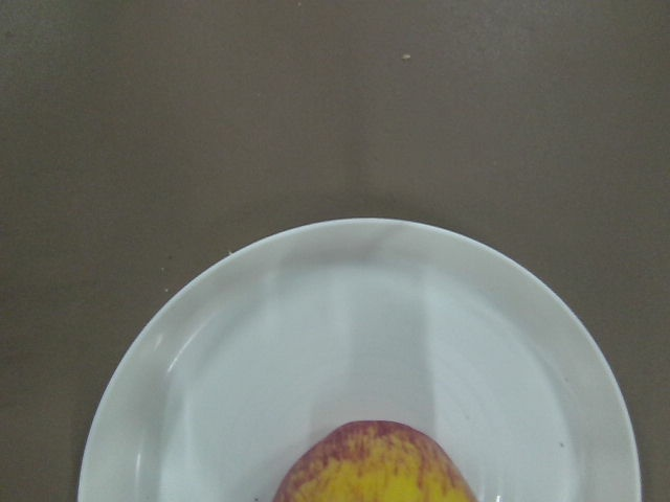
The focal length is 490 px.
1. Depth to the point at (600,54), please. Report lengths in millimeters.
~198 millimeters
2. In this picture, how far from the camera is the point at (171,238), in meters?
~0.179 meters
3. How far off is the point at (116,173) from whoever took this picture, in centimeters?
~17.8 centimeters
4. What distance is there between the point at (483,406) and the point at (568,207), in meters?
~0.085 meters
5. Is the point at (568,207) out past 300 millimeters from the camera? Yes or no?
no
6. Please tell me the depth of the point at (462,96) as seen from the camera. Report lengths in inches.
~7.5 inches
